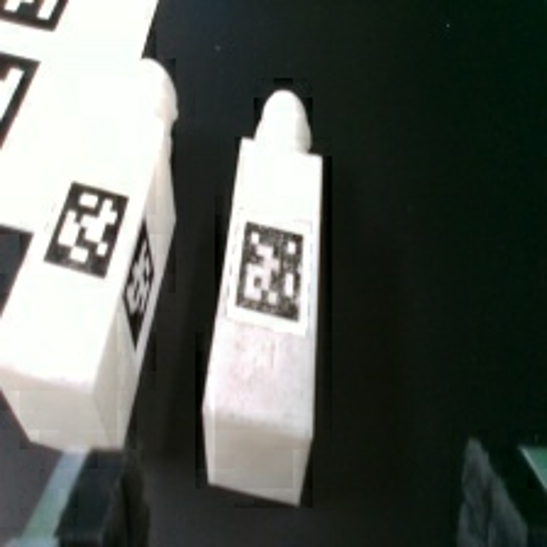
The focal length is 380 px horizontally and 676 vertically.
range to the spot at column 79, row 184	0.125 m
the spot at column 238, row 374 depth (from camera)	0.106 m
distance camera to the spot at column 416, row 42	0.221 m
the spot at column 98, row 406/the spot at column 37, row 106 farther from lens	the spot at column 37, row 106
